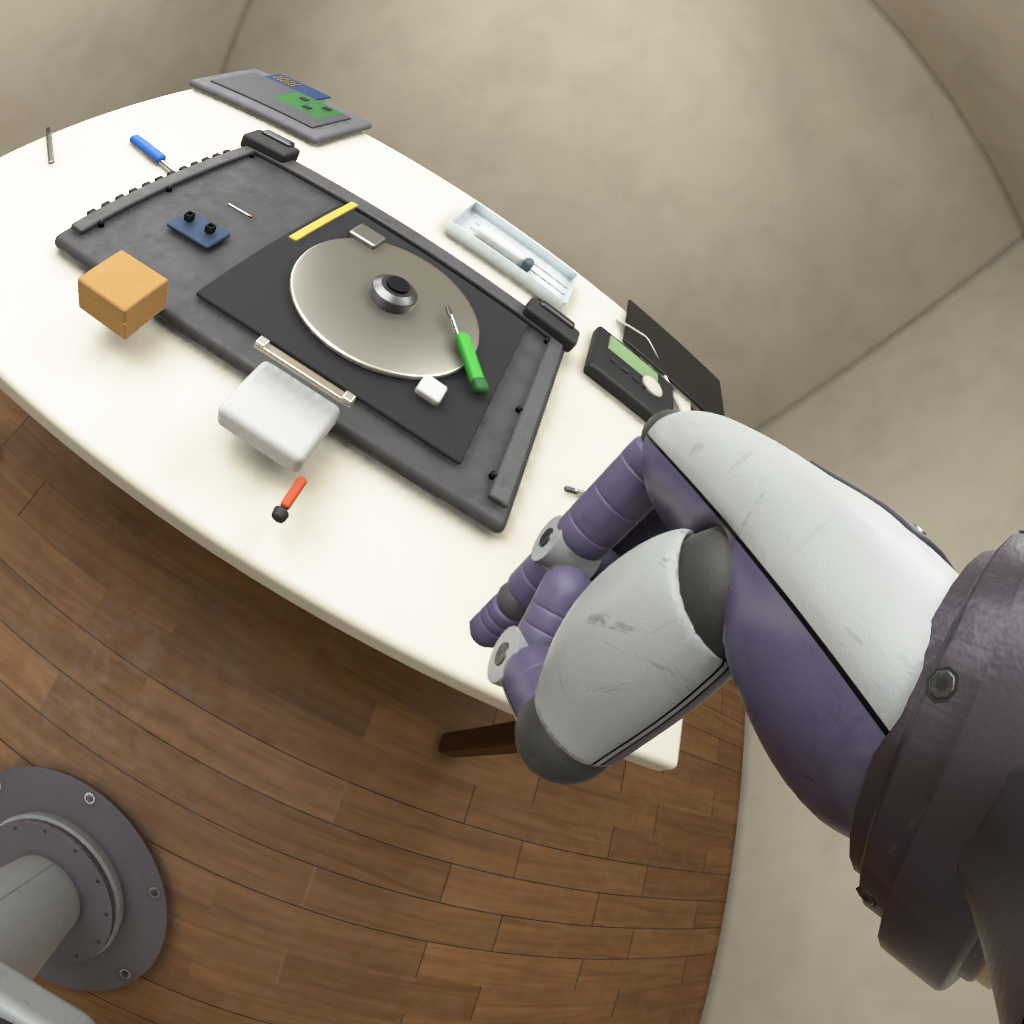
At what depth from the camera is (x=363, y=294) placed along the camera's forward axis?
0.700 m

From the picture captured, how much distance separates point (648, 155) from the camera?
2017 mm

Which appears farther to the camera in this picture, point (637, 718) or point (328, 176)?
point (328, 176)

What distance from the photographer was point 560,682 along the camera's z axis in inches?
3.62

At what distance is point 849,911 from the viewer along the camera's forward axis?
3.378ft

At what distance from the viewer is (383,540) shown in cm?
59.9

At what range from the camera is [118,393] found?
0.463 m

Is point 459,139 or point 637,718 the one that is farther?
point 459,139

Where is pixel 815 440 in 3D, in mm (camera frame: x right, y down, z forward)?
(1812, -427, 2547)

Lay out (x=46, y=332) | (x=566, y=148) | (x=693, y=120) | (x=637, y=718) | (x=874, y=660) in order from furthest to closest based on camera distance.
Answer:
(x=566, y=148), (x=693, y=120), (x=46, y=332), (x=637, y=718), (x=874, y=660)

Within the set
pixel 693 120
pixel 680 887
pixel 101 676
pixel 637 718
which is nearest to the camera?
pixel 637 718

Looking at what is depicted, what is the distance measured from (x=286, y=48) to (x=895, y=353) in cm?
404.0

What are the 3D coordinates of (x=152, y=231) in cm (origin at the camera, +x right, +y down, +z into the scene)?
(-56.5, -44.0, 54.2)

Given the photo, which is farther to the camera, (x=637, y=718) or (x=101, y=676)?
(x=101, y=676)

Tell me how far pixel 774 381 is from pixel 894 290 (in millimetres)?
1013

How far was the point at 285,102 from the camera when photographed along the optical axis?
0.907 metres

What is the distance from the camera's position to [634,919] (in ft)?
4.078

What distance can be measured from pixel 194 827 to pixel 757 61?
351.2 cm

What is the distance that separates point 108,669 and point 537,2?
311.4 centimetres

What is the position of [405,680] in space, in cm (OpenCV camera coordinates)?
(-29.1, 46.0, 127.4)

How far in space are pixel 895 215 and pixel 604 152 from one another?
1647 mm

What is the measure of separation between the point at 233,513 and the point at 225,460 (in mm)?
71

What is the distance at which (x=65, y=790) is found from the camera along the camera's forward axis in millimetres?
623
